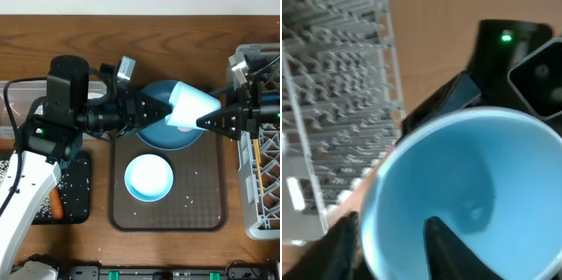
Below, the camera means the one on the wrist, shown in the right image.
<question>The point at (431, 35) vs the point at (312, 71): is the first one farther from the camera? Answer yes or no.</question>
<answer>Yes</answer>
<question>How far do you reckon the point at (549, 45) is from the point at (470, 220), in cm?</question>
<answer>11.4</answer>
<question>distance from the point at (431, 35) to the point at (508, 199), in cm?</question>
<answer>80.4</answer>
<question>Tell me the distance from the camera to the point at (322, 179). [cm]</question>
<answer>49.8</answer>
